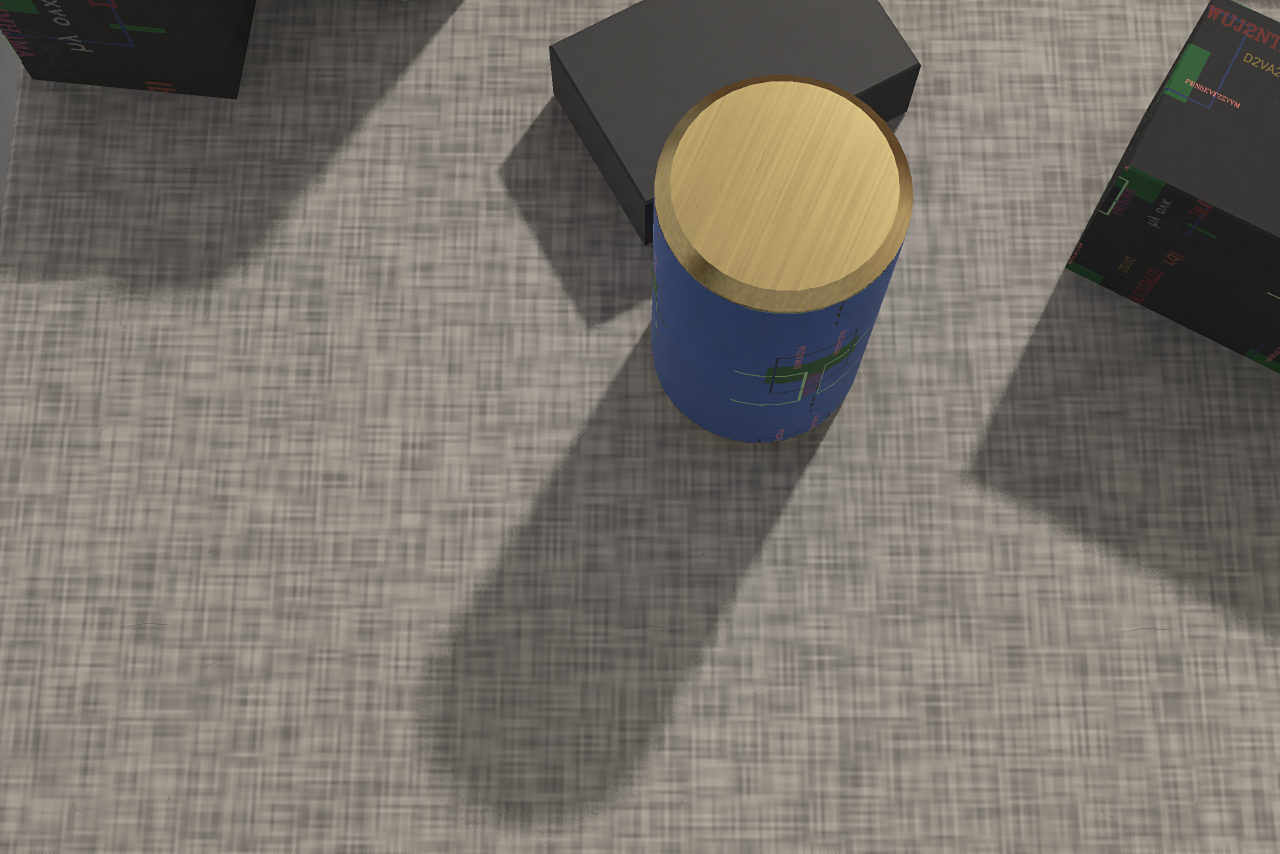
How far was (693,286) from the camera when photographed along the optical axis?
17.78 inches

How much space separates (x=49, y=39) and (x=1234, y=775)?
16.91 inches

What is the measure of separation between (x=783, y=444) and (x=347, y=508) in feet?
0.45

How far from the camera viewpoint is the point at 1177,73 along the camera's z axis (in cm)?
51.0

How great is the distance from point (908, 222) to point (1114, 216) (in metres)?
0.11

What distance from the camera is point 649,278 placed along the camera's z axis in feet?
1.88

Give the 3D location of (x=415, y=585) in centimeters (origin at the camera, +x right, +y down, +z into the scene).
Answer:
(-6.9, 4.8, 54.3)

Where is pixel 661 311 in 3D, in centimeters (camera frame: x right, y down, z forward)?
(0.6, -3.2, 50.0)

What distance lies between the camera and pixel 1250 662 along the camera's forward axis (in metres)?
0.54

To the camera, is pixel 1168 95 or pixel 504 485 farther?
pixel 504 485

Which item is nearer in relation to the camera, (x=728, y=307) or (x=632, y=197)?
(x=728, y=307)

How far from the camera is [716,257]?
0.44 metres

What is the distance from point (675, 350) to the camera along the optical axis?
0.51m

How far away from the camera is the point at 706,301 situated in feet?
1.49

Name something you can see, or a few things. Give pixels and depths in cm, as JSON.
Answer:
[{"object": "can", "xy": [772, 253], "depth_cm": 44.3}]

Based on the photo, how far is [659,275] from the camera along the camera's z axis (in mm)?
480

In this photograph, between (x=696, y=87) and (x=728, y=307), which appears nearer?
(x=728, y=307)

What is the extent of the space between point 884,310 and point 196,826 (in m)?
0.26
